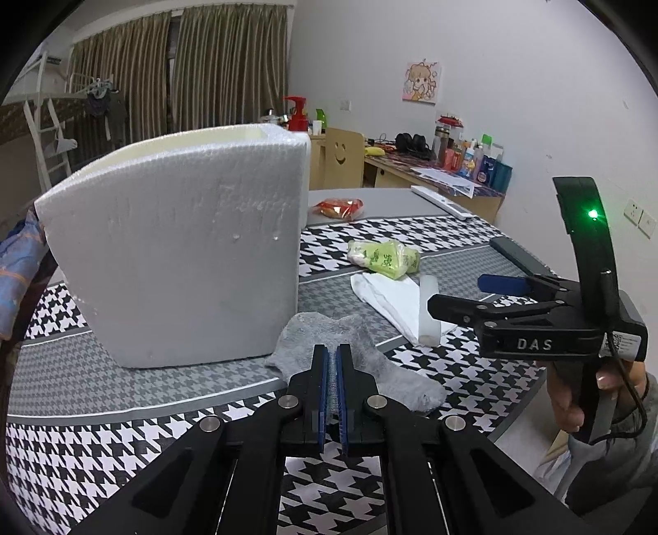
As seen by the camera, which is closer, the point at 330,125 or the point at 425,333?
the point at 425,333

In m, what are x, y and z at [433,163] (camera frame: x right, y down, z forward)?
(0.532, -0.639, 1.123)

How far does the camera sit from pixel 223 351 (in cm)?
18.0

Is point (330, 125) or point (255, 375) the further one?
point (330, 125)

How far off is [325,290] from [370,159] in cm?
92.5

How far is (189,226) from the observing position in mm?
112

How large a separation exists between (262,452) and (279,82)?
158.36 inches

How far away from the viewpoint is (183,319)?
147 millimetres

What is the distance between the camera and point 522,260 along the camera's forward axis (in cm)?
37.8

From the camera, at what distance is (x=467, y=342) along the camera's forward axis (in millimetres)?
231

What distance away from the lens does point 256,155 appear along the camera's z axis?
0.103 m

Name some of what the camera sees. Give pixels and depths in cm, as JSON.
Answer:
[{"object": "houndstooth cloth", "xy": [432, 243], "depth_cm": 39.1}]

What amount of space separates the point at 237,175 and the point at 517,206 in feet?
4.275

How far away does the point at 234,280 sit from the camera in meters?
0.142

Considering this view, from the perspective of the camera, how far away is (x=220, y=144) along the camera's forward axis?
9.7 cm

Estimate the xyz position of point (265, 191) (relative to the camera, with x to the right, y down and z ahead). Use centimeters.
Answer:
(-3.2, -4.7, 11.6)

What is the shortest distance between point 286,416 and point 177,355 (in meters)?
0.143
